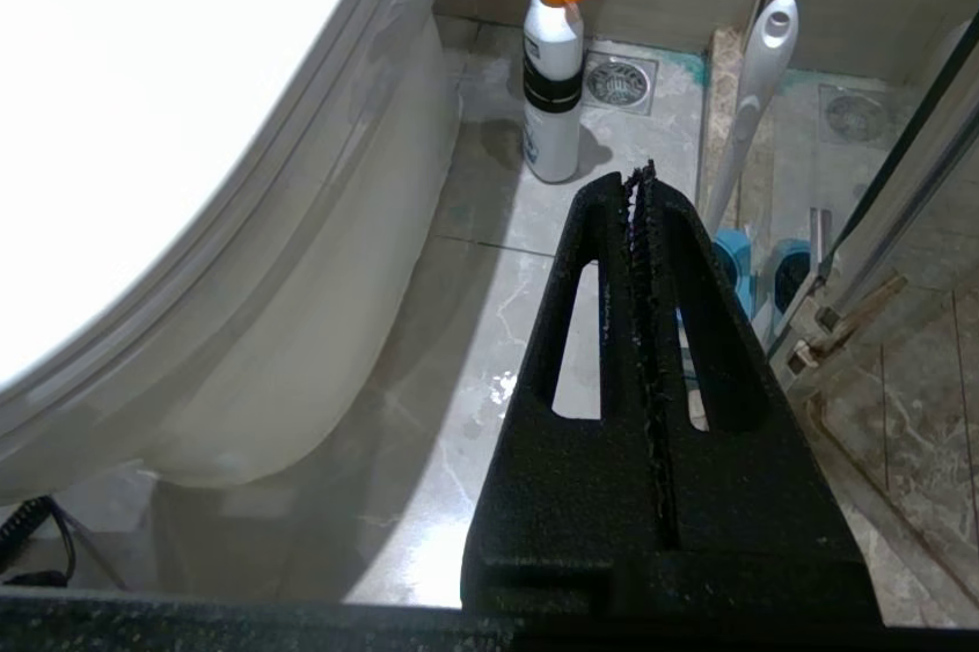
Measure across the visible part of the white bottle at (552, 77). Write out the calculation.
Physical size ≈ 6.1 cm
Endpoints: (524, 75), (582, 80)
Apparent size = √((582 - 524)² + (80 - 75)²) = 58 px
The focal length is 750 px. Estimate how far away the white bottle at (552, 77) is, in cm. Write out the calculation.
Depth = focal length · physical size / apparent size = 750 · 6.1 / 58 = 78.9 cm
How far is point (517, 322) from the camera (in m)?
0.816
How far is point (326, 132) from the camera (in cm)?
45.5
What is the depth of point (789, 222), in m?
0.557
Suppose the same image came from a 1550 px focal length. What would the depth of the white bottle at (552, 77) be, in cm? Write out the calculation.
Depth = focal length · physical size / apparent size = 1550 · 6.1 / 58 = 163.0 cm
